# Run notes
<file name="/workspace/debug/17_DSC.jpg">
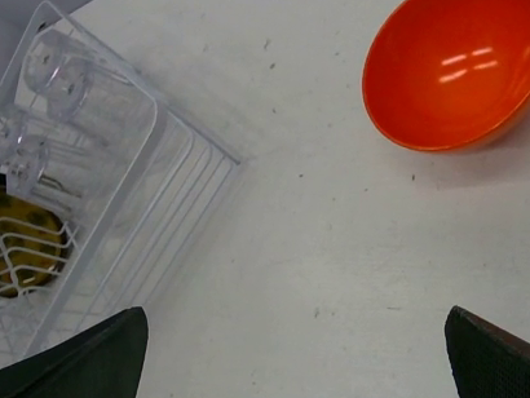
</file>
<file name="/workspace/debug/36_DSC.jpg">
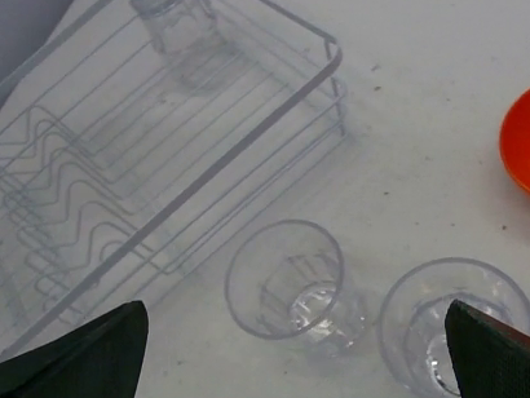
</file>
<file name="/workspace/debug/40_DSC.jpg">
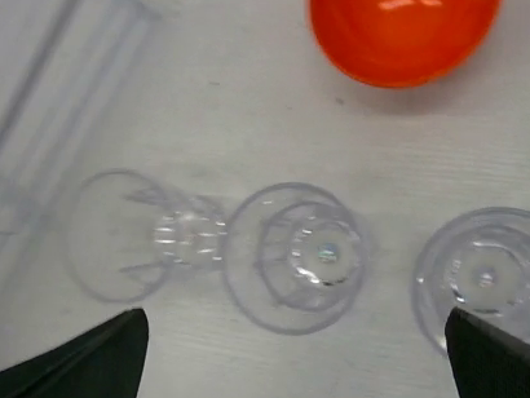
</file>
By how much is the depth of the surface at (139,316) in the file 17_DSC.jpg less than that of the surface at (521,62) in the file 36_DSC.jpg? 29.1 centimetres
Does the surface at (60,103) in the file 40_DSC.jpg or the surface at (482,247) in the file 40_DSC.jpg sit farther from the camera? the surface at (60,103) in the file 40_DSC.jpg
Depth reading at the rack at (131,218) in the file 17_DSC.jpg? 55.3 centimetres
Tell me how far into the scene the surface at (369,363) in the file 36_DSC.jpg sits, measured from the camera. 35.6 centimetres
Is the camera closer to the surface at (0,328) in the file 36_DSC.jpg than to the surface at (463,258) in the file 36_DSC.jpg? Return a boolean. false
